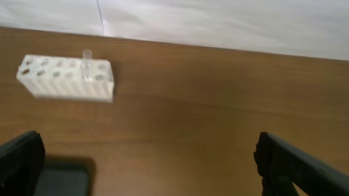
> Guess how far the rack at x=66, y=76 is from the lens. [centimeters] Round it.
About 43 centimeters from the camera.
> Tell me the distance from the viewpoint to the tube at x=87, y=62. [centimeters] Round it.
About 44 centimeters from the camera.
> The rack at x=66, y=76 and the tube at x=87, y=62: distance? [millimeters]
Around 50 millimeters.
